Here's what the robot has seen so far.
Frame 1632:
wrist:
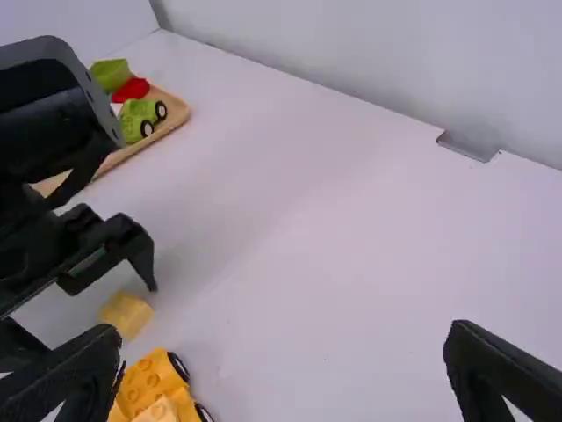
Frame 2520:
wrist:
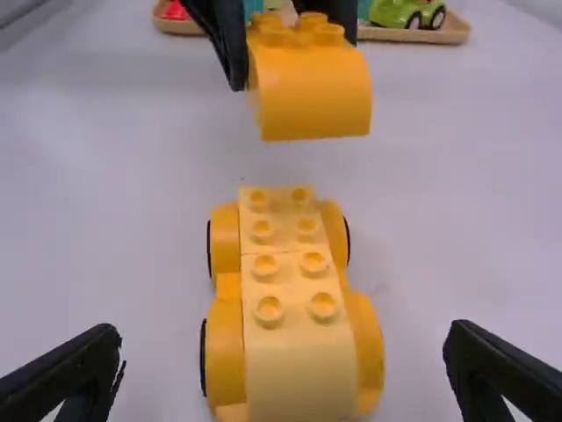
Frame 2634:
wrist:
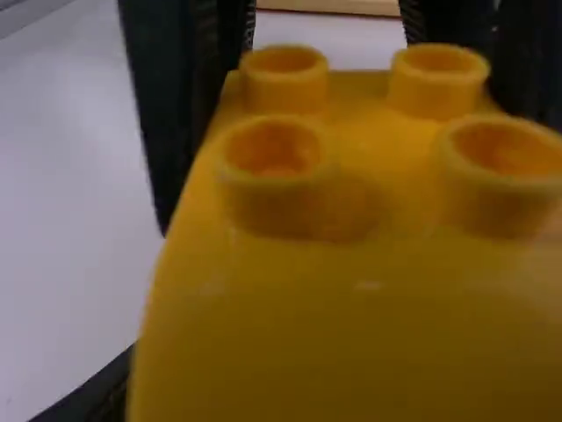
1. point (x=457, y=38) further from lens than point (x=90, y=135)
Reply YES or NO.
NO
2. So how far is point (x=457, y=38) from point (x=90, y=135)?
Somewhere around 7.1 in.
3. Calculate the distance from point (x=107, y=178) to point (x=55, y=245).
Roughly 1.6 in.
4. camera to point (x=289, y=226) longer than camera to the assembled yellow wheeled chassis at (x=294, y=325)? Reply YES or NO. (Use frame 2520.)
YES
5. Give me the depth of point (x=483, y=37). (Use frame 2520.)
17.1 in from the camera.
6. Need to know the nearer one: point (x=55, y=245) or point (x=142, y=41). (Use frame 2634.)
point (x=142, y=41)
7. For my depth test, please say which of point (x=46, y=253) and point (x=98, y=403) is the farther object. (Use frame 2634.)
Point (x=46, y=253) is deeper.
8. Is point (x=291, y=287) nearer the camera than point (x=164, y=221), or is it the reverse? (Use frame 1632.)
Point (x=291, y=287) is the nearer one.
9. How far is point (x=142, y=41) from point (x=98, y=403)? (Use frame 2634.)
About 2.2 in, straight-line.
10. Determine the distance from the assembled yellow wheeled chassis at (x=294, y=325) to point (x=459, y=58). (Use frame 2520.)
approx 15.5 in
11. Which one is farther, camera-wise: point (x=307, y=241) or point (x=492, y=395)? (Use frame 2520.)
Looks like point (x=307, y=241).
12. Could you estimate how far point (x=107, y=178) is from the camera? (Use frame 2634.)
That's 6.3 in.
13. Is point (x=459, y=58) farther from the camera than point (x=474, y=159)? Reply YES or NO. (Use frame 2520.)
YES
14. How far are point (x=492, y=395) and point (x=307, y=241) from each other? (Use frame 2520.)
Estimated: 2.7 in.
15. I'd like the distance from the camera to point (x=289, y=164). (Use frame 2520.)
Close to 8.7 in.
